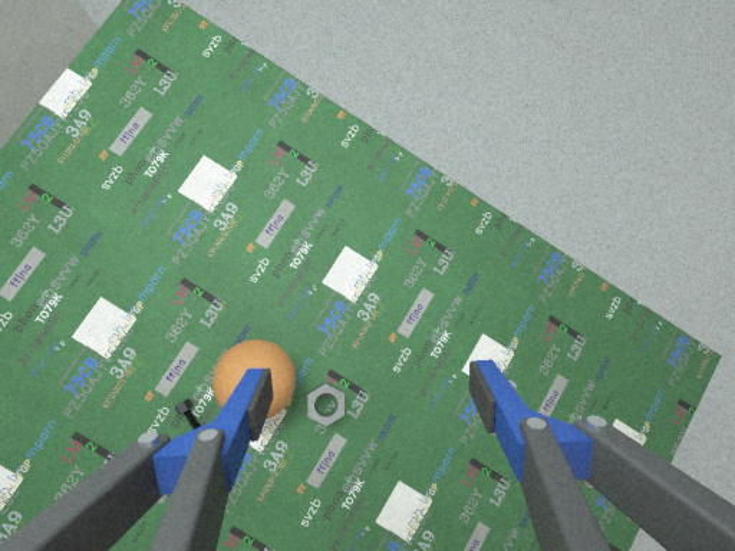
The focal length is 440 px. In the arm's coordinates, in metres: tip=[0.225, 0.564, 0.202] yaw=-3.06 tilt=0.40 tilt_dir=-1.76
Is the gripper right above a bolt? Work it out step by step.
Bolt: at (187, 412)
Going straight down, the gripper lands at: (337, 341)
Gap right in the picture ≈ -0.132 m
Gap up in the picture ≈ -0.055 m
Picture right, in the arm's axes = (cos(yaw), sin(yaw)) = (cos(-3.06), sin(-3.06)) = (-0.997, -0.082)
Picture up, in the arm's axes = (-sin(yaw), cos(yaw)) = (0.082, -0.997)
Move = gap right * picture right + gap up * picture up = -0.132 * (-0.997, -0.082) + (-0.055) * (0.082, -0.997) = (0.127, 0.066) m
Goal = tip + move = (0.225, 0.564) + (0.127, 0.066) = (0.352, 0.630) m
Distance to move = sqrt(0.127^2 + 0.066^2) = 0.143 m
Lined up (within 0.02 m)? 0.143 >= 0.02, so no
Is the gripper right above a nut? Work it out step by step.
Nut: at (320, 415)
Going straight down, the gripper lands at: (337, 341)
Gap right in the picture ≈ -0.017 m
Gap up in the picture ≈ -0.063 m
Picture right, in the arm's axes = (cos(yaw), sin(yaw)) = (cos(-3.06), sin(-3.06)) = (-0.997, -0.082)
Picture up, in the arm's axes = (-sin(yaw), cos(yaw)) = (0.082, -0.997)
Move = gap right * picture right + gap up * picture up = -0.017 * (-0.997, -0.082) + (-0.063) * (0.082, -0.997) = (0.012, 0.064) m
Goal = tip + move = (0.225, 0.564) + (0.012, 0.064) = (0.237, 0.628) m
Distance to move = sqrt(0.012^2 + 0.064^2) = 0.065 m
Lined up (within 0.02 m)? 0.065 >= 0.02, so no
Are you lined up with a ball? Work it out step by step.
Ball: at (253, 359)
Going straight down, the gripper lands at: (337, 341)
Gap right in the picture ≈ -0.068 m
Gap up in the picture ≈ -0.008 m
Picture right, in the arm's axes = (cos(yaw), sin(yaw)) = (cos(-3.06), sin(-3.06)) = (-0.997, -0.082)
Picture up, in the arm's axes = (-sin(yaw), cos(yaw)) = (0.082, -0.997)
Move = gap right * picture right + gap up * picture up = -0.068 * (-0.997, -0.082) + (-0.008) * (0.082, -0.997) = (0.067, 0.014) m
Goal = tip + move = (0.225, 0.564) + (0.067, 0.014) = (0.292, 0.578) m
Distance to move = sqrt(0.067^2 + 0.014^2) = 0.068 m
Lined up (within 0.02 m)? 0.068 >= 0.02, so no
